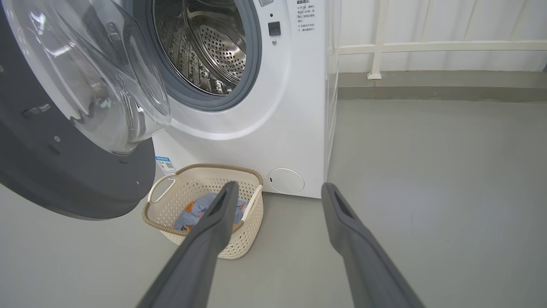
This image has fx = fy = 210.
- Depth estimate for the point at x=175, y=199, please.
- approximately 60.5 cm
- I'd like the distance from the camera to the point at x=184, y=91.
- approximately 56.0 cm
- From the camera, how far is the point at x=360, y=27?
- approximately 101.3 cm
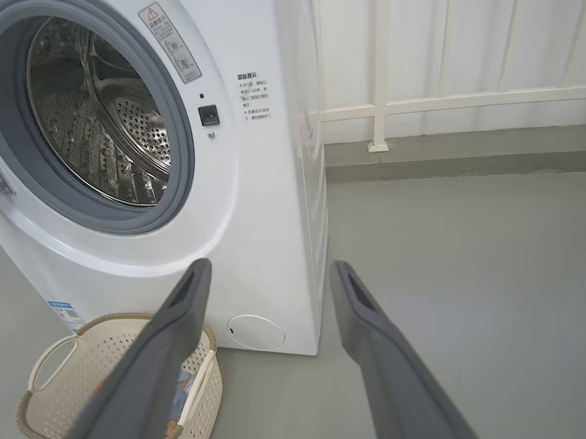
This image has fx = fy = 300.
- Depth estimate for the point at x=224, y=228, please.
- approximately 40.8 cm
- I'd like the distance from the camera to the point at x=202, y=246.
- approximately 45.0 cm
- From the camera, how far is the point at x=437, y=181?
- approximately 107.9 cm
